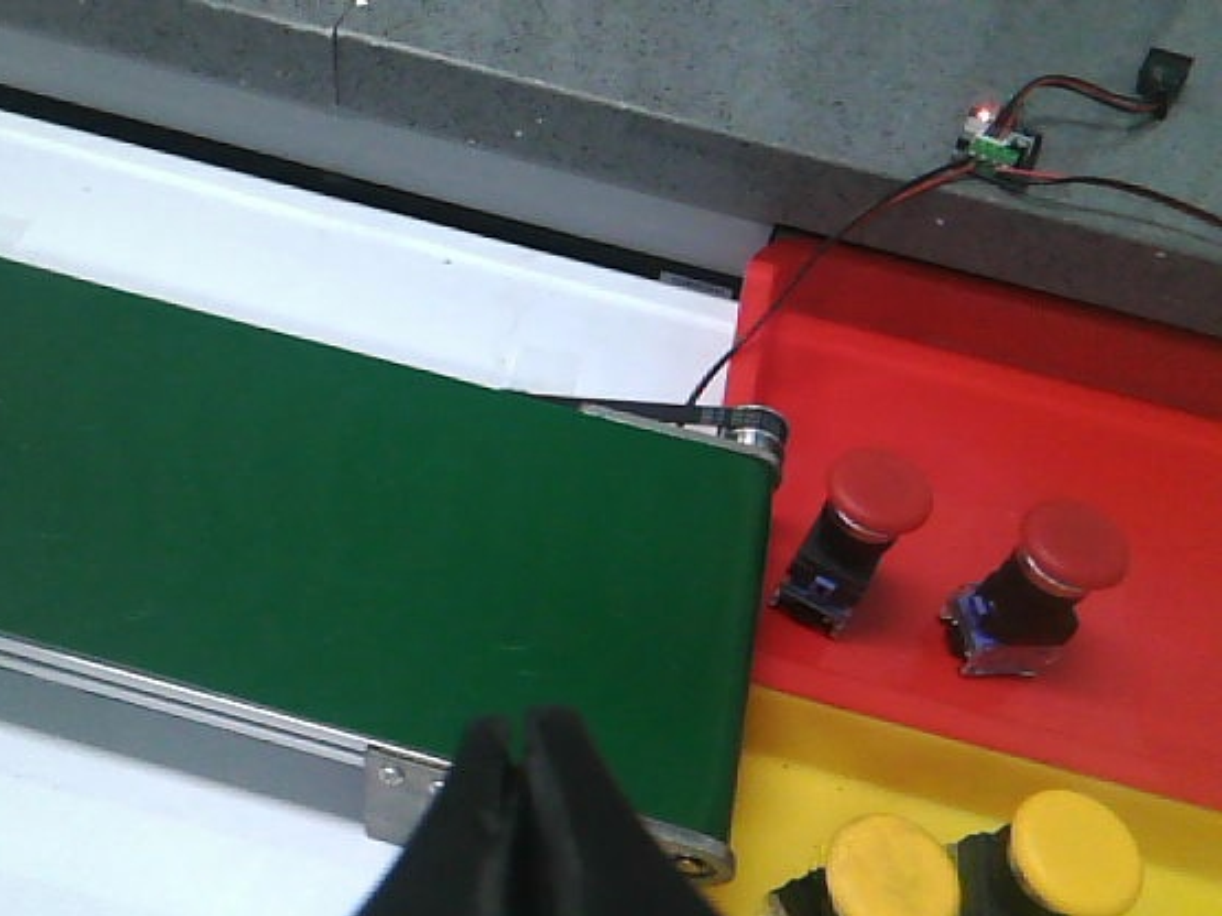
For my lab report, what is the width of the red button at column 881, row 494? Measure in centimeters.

3.7 cm

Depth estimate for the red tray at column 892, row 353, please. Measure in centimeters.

54.2 cm

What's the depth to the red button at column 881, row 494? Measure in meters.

0.388 m

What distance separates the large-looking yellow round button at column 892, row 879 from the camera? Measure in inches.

12.0 in

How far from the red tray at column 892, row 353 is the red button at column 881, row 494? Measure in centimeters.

17.9 cm

